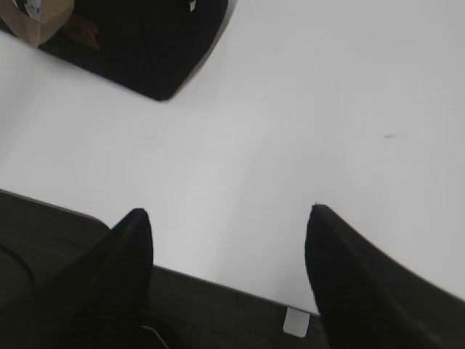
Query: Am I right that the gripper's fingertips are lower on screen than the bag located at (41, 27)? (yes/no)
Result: yes
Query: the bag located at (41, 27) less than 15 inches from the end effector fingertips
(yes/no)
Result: yes
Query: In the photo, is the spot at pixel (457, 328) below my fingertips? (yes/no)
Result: yes
